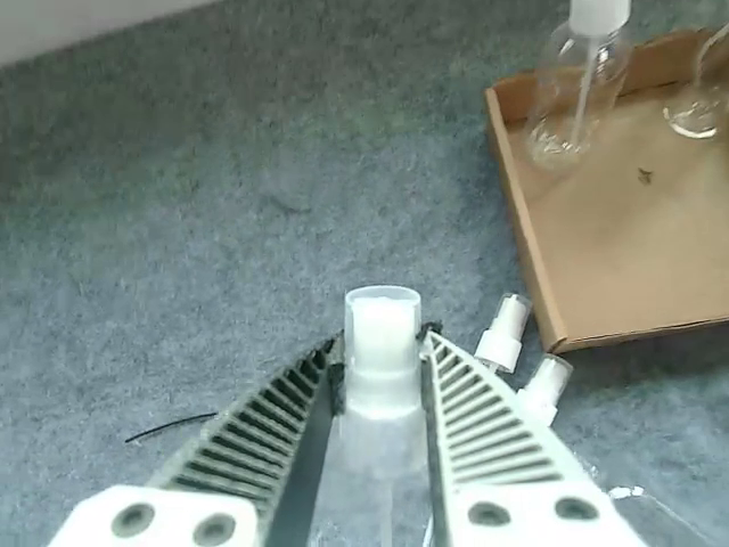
The distance from the camera to the spot at pixel (x=210, y=57) is 39.3 cm.
Relative to the camera, the spot at pixel (x=681, y=507) sits at a depth of 25.9 cm.
The estimated distance from the spot at pixel (x=681, y=507) to the spot at pixel (x=570, y=340) is 10.4 cm.
Comparing the spot at pixel (x=72, y=163) with the spot at pixel (x=327, y=321), the object at greater depth is the spot at pixel (x=72, y=163).
From the lens, the spot at pixel (x=392, y=78) is about 35.8 cm away.
The camera sees the spot at pixel (x=570, y=340) at a depth of 25.3 cm.
The z-distance from the camera to the spot at pixel (x=442, y=50) is 35.5 cm.
